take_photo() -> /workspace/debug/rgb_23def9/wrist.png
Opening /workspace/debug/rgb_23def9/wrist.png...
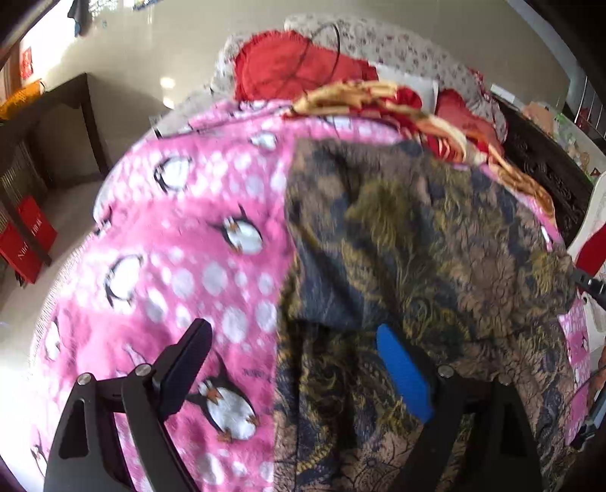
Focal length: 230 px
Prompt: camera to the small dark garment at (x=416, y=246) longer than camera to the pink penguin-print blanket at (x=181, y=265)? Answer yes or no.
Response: Yes

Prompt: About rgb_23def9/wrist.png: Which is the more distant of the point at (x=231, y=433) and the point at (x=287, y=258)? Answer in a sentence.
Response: The point at (x=287, y=258) is further away.

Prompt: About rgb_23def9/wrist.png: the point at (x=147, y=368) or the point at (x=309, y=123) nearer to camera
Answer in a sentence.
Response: It's the point at (x=147, y=368).

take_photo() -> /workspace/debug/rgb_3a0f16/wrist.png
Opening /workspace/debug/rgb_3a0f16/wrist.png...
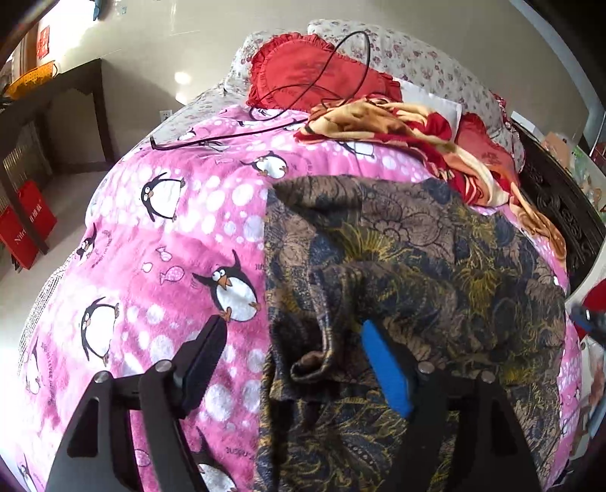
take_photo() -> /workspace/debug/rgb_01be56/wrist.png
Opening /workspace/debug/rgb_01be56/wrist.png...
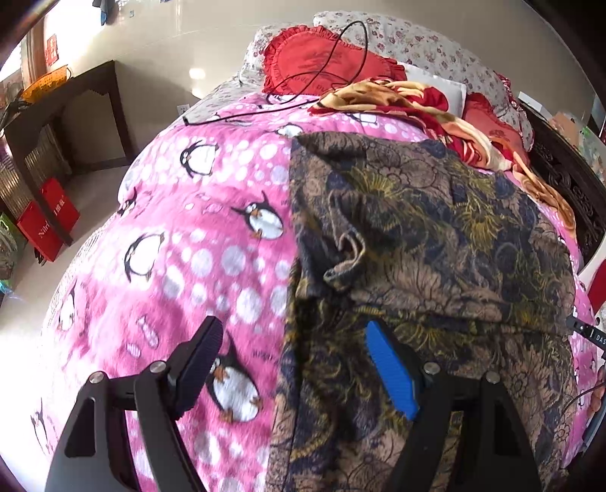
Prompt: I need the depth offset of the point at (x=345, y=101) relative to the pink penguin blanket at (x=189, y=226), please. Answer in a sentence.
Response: The point at (x=345, y=101) is 8.2 cm farther back.

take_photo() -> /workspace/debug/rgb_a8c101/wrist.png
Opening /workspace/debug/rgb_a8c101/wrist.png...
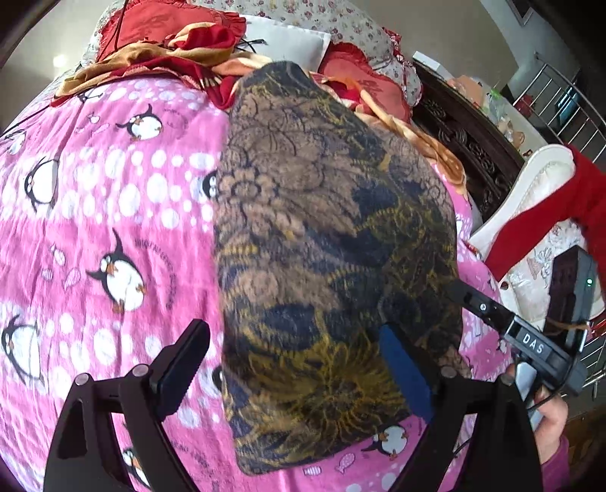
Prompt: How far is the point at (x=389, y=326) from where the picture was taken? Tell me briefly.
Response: Around 9.9 cm.

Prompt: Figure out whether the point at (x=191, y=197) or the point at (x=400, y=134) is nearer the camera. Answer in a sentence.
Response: The point at (x=191, y=197) is nearer.

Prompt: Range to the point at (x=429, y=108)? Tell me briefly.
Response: 87.6 cm.

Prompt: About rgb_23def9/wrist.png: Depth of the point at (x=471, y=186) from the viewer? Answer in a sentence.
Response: The camera is 23.9 cm from the point at (x=471, y=186).

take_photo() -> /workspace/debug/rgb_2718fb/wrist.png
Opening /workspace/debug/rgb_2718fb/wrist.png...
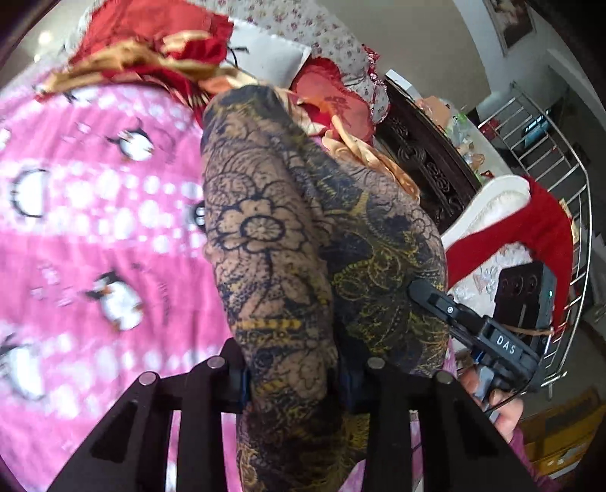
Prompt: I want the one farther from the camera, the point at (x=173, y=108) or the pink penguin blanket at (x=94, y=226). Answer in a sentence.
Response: It would be the point at (x=173, y=108).

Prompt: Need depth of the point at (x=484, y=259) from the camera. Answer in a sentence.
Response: Its depth is about 49.2 cm.

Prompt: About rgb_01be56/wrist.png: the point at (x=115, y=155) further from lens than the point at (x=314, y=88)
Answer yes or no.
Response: Yes

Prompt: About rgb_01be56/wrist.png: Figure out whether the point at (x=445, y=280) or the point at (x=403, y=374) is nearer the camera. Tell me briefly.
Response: The point at (x=403, y=374), I think.

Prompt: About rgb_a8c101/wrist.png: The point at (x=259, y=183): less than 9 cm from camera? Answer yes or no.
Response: No

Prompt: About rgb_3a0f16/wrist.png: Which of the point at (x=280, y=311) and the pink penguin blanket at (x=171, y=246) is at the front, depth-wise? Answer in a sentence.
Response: The point at (x=280, y=311) is in front.

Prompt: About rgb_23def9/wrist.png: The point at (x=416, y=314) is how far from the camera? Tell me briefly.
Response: Maybe 16.9 cm.

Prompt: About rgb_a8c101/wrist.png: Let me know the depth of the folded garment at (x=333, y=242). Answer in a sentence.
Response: I'd estimate 12.8 cm.

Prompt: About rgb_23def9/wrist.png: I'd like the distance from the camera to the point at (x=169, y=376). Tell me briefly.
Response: About 6.7 cm from the camera.

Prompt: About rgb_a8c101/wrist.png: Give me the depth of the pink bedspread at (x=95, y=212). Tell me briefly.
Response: 12.7 cm.

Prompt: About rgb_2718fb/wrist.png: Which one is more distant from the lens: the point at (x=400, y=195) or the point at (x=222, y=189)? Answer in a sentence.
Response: I think the point at (x=400, y=195).

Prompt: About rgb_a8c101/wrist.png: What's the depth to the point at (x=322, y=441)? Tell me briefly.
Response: Depth: 9.4 cm.

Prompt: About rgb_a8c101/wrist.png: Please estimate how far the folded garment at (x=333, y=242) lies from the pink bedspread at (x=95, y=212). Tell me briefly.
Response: approx 17.6 cm

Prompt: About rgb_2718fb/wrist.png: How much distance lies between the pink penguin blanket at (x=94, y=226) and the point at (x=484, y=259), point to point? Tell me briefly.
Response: Looks like 78.6 cm.

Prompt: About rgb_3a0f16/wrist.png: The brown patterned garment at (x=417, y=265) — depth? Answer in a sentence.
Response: The depth is 17.4 cm.

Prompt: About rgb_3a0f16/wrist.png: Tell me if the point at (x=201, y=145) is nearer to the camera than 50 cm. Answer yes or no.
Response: Yes

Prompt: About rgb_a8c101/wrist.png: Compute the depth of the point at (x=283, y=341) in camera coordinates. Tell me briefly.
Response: Maybe 10.8 cm.

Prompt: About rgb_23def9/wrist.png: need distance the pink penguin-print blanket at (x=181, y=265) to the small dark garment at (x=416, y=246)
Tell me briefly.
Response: Close to 20.0 cm.

